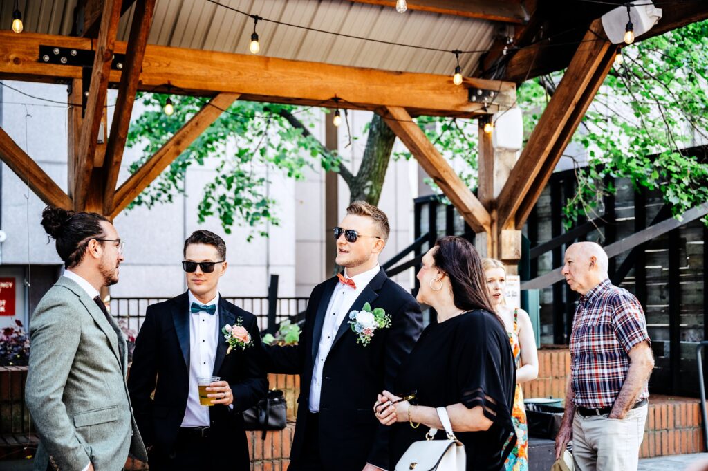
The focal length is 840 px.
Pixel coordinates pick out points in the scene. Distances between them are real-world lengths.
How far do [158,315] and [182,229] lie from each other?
10.4m

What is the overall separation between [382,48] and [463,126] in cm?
361

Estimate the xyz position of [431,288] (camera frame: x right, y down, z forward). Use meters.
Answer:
(0.30, 0.21, 3.27)

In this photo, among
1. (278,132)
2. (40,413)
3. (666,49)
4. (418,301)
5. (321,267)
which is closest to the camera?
(40,413)

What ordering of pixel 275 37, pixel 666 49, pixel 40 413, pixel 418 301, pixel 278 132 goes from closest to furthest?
pixel 40 413, pixel 418 301, pixel 275 37, pixel 666 49, pixel 278 132

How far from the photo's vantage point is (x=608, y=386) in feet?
13.6

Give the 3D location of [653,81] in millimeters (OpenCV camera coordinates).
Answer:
(3436, -1764, 9664)

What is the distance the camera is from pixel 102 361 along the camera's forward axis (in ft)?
10.5

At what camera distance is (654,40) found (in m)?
8.84

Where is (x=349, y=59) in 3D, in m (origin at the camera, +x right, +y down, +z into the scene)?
(-0.04, -1.63, 7.82)

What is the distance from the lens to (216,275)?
3.92 m

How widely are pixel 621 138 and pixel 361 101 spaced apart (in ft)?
17.5

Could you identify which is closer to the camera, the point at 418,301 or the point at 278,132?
the point at 418,301

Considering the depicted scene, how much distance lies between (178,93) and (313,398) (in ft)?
13.6

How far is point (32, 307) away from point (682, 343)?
32.0 feet

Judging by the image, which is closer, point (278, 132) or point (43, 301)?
point (43, 301)

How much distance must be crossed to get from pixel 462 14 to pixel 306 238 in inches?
421

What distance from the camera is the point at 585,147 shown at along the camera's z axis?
363 inches

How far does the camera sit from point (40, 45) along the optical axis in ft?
21.7

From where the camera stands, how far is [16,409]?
22.0 feet

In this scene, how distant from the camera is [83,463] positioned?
9.95 feet

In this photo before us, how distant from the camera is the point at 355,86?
25.3ft
